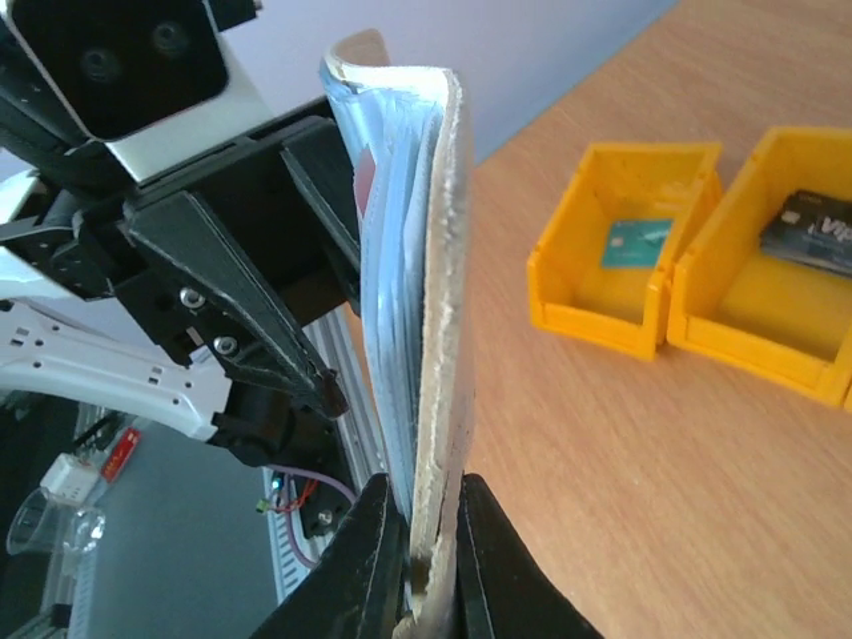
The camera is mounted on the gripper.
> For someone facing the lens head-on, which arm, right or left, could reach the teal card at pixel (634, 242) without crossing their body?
left
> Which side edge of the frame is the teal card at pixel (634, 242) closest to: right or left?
right
